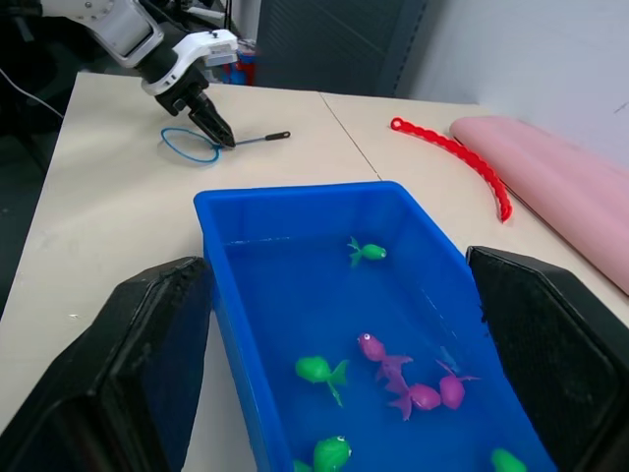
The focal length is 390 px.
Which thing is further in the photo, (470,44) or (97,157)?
(470,44)

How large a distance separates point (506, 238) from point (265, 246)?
0.322 metres

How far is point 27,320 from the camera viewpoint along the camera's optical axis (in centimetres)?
26.8

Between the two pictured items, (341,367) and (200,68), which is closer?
(341,367)

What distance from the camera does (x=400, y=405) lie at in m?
0.259

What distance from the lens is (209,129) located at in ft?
1.484

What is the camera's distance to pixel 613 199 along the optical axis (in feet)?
1.717

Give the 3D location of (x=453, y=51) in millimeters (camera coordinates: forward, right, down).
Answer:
(901, 327, -427)

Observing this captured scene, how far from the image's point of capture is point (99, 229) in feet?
1.126

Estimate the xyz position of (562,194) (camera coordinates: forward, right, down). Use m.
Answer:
(0.519, 0.338, -0.052)

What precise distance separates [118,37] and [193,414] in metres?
0.397

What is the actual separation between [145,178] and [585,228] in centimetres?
52.7

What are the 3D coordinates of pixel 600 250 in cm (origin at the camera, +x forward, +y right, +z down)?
(46.1, 34.6, 2.1)

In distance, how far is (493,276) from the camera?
88 mm

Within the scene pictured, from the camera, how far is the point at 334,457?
21.6 cm

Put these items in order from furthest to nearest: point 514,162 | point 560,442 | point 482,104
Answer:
point 482,104, point 514,162, point 560,442

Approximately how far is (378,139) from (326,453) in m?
0.490

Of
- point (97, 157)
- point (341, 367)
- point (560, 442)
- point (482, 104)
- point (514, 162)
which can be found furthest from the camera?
point (482, 104)

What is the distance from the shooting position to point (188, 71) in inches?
16.11

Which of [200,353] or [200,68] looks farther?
[200,68]

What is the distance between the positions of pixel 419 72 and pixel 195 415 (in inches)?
42.88

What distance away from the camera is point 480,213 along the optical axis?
0.519 m

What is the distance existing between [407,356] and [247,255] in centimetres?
15.6
